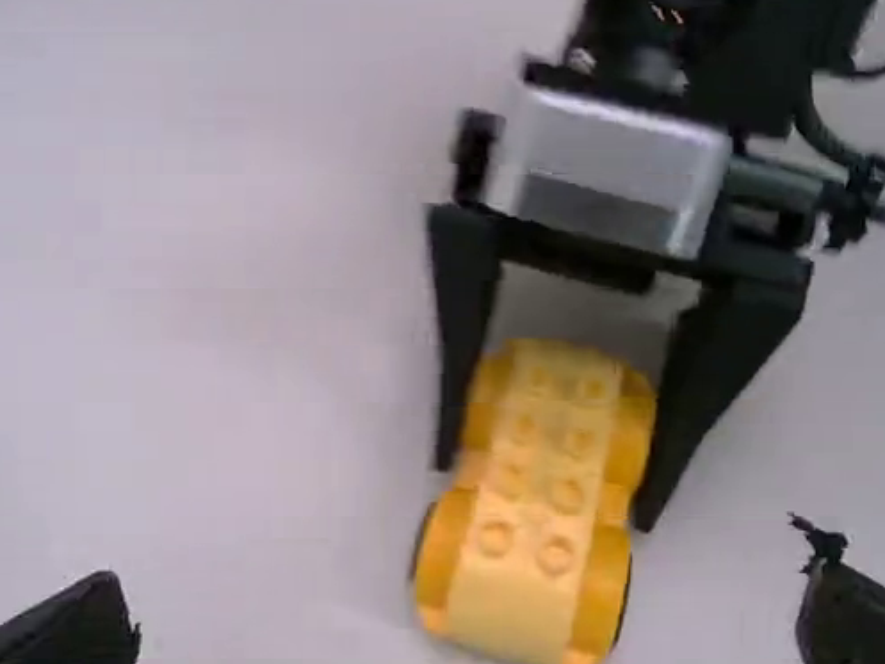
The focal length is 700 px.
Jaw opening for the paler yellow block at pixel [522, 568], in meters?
Around 0.053 meters
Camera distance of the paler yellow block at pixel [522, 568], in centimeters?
Around 19.4 centimeters
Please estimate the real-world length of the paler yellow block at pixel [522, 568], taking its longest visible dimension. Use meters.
Around 0.096 meters
